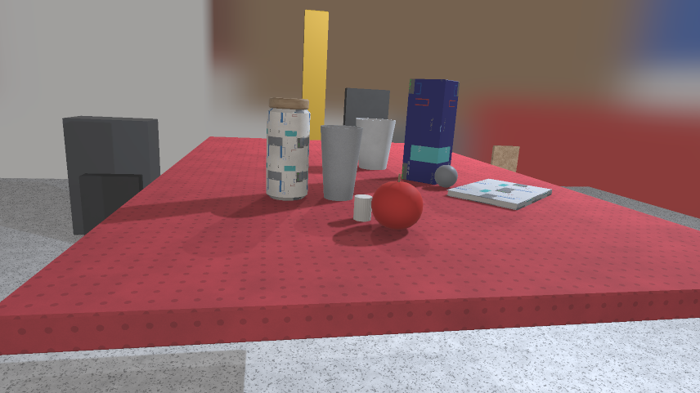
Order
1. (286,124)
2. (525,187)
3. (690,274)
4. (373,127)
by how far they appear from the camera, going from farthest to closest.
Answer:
1. (373,127)
2. (525,187)
3. (286,124)
4. (690,274)

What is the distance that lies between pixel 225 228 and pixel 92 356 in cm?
164.3

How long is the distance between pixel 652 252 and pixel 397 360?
1.472 m

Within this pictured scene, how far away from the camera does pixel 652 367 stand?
1884mm

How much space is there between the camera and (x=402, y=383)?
5.483 ft

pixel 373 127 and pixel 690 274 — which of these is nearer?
pixel 690 274

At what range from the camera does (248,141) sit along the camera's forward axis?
1360 millimetres

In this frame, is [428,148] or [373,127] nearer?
[428,148]

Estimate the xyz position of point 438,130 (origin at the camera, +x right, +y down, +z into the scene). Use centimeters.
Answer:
(16.8, -12.6, 79.9)

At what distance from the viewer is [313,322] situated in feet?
1.076

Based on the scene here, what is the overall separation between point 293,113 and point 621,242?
460 millimetres

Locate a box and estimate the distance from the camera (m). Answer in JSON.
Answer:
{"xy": [429, 128], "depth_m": 0.810}

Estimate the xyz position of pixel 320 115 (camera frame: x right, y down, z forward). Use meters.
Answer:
(-0.149, -0.416, 2.158)

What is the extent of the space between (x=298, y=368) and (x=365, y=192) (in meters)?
1.247

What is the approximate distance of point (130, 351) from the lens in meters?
1.761

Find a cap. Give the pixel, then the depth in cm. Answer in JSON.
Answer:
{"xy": [362, 207], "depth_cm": 54.7}

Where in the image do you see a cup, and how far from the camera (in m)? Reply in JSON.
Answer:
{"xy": [339, 160], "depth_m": 0.632}

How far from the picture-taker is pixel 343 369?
1733 mm

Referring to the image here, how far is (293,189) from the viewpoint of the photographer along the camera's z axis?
24.82 inches

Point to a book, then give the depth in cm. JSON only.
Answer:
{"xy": [500, 194], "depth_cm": 72.3}

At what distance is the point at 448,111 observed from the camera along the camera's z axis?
811mm
